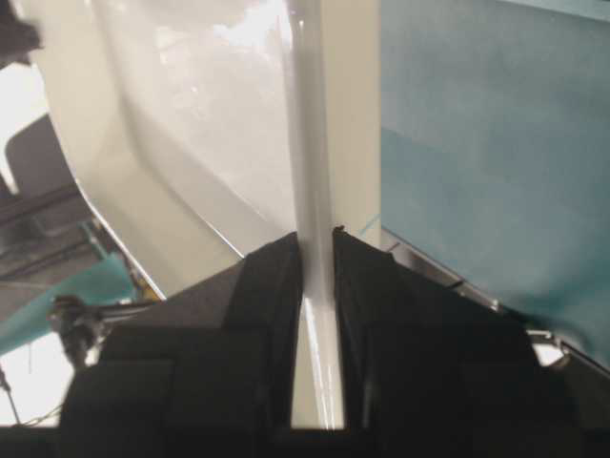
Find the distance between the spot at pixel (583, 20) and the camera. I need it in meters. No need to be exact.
0.39 m
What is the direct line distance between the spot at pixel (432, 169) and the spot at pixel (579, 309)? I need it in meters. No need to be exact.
0.19 m
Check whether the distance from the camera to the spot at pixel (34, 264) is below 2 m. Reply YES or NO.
NO
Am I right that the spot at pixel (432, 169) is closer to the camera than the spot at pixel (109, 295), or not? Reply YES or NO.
YES
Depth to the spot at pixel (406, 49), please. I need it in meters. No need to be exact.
0.55 m
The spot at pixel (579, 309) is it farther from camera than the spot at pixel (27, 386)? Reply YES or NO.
NO
